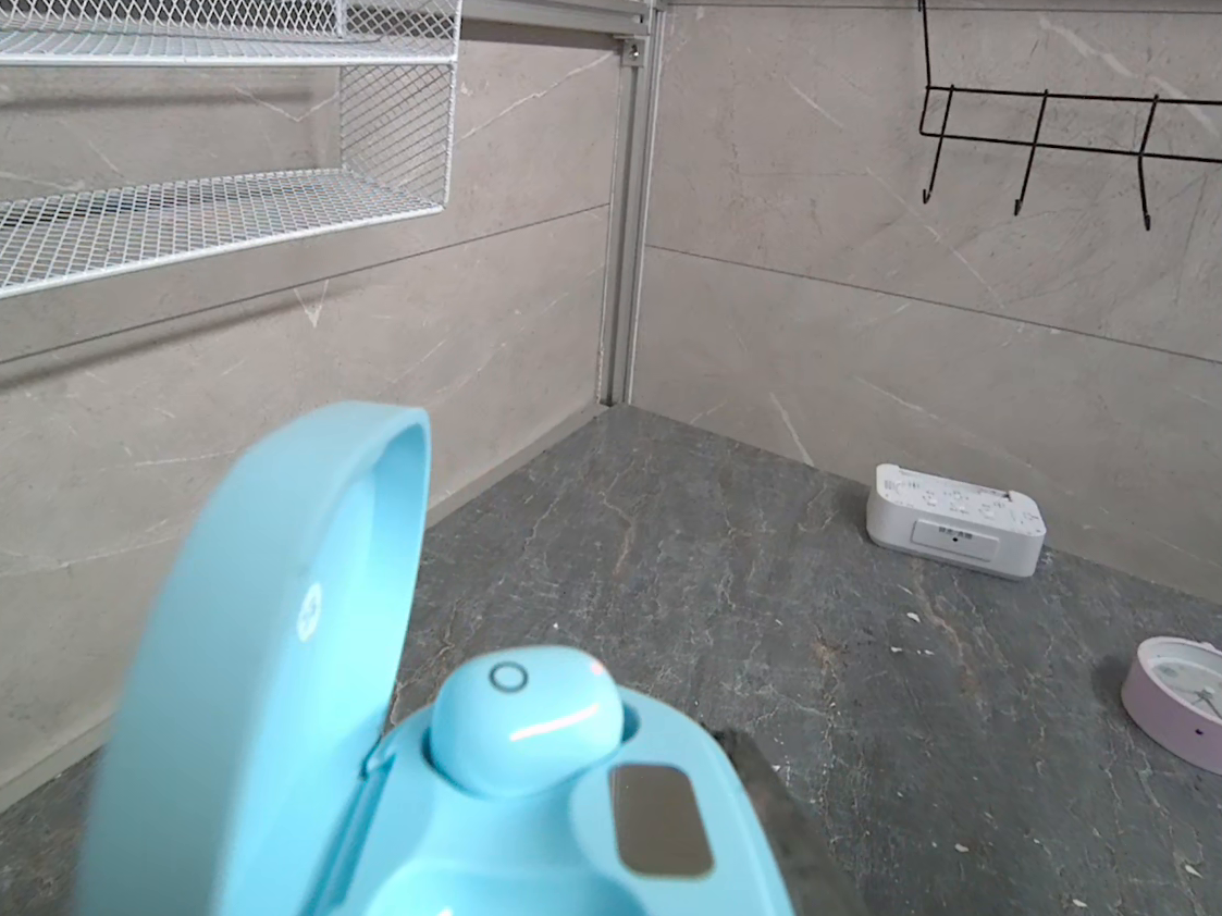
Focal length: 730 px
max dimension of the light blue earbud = 2.2 cm
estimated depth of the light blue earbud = 7.9 cm
